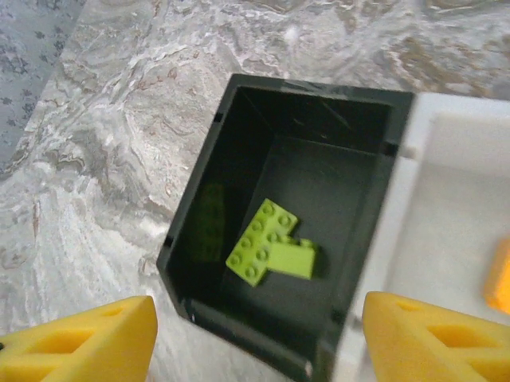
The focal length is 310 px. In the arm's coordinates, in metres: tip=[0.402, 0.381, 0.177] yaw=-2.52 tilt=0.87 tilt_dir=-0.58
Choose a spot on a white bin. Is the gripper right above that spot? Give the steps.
White bin: at (454, 200)
Spot straight below the gripper: (343, 305)
Error right in the picture ~ 0.083 m
Error up in the picture ~ 0.065 m
Picture right, in the arm's axes = (cos(yaw), sin(yaw)) = (cos(-2.52), sin(-2.52)) = (-0.813, -0.582)
Picture up, in the arm's axes = (-sin(yaw), cos(yaw)) = (0.582, -0.813)
Move = error right * picture right + error up * picture up = 0.083 * (-0.813, -0.582) + 0.065 * (0.582, -0.813) = (-0.030, -0.101) m
Goal = tip + move = (0.402, 0.381) + (-0.030, -0.101) = (0.372, 0.280) m
Length of the move = sqrt((-0.030)**2 + (-0.101)**2) = 0.105 m
Lined up (within 0.02 m)? 0.105 >= 0.02, so no
